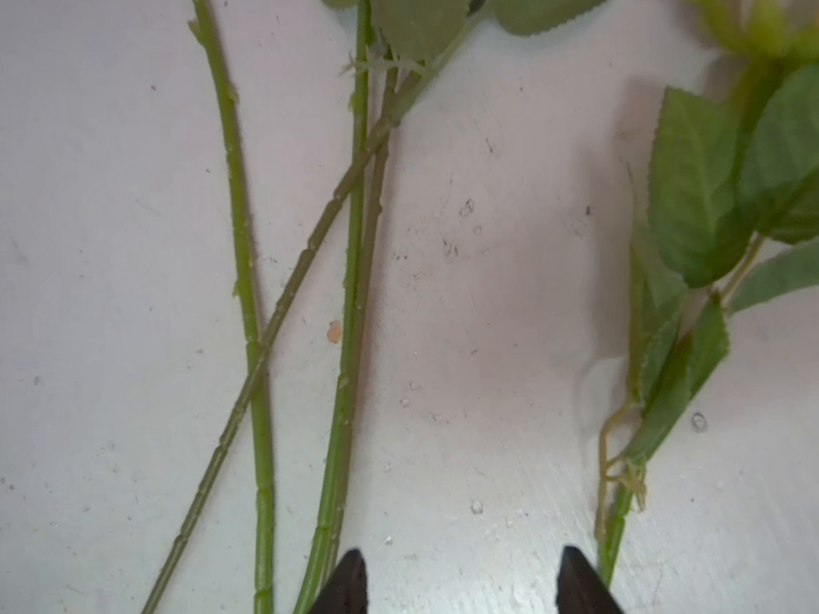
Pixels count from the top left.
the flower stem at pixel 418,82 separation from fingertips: 145 millimetres
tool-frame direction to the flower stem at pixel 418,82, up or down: up
